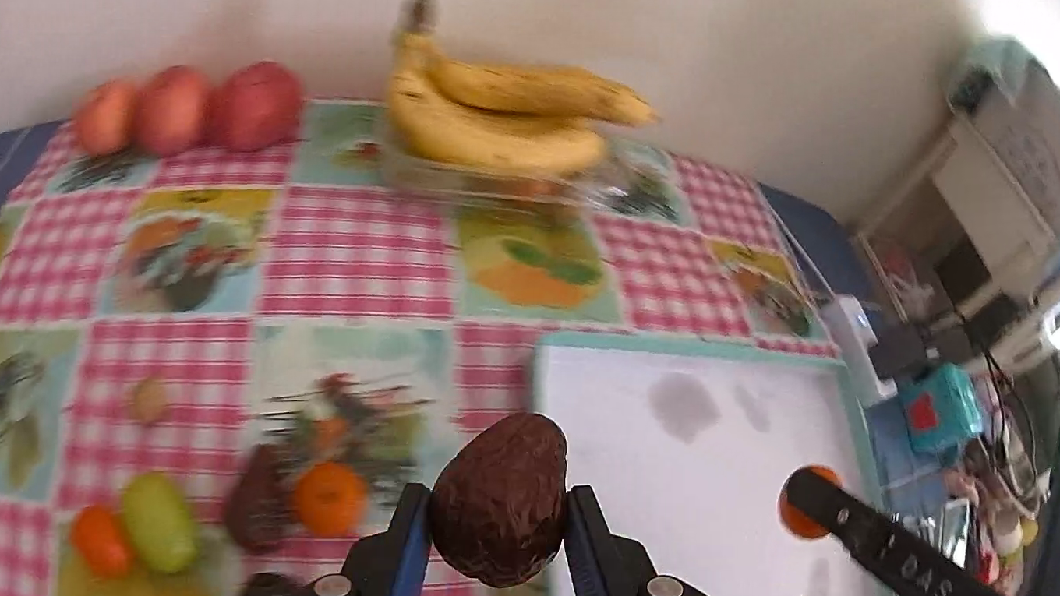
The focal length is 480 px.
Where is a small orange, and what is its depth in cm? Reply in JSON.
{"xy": [100, 537], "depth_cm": 16.0}
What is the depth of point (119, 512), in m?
0.17
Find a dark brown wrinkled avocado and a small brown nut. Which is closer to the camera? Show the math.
Dark brown wrinkled avocado: at (498, 513), depth ≈ 10.7 cm
Small brown nut: at (147, 400), depth ≈ 20.9 cm
Comparison: 10.7 < 20.9
Answer: dark brown wrinkled avocado
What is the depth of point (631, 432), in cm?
28.7
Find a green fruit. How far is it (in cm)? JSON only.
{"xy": [159, 522], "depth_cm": 17.4}
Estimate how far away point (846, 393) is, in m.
0.33
